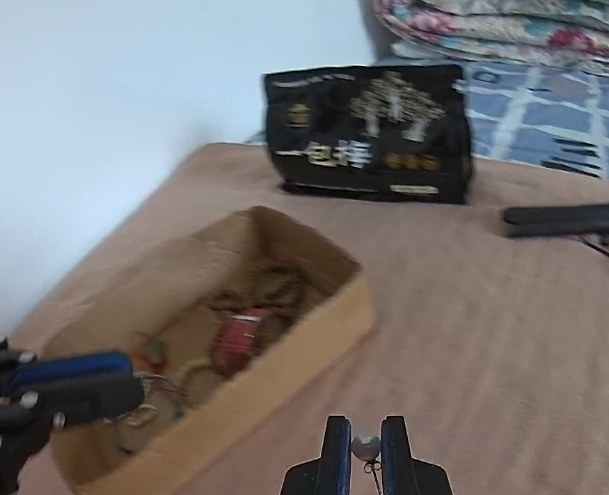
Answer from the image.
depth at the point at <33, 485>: 11.3 in
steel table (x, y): not in this picture
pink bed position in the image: <548, 378>
